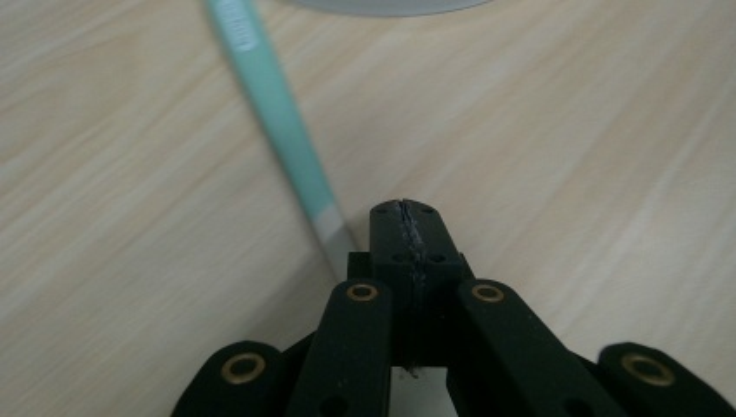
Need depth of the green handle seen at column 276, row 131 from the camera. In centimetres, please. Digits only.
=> 12.5
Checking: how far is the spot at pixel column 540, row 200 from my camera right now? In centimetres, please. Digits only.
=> 12.1
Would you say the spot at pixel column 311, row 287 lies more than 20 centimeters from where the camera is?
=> no
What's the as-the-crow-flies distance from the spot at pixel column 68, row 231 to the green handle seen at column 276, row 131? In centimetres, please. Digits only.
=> 7.0
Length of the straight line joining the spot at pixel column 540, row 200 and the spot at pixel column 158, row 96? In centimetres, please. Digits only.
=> 13.3
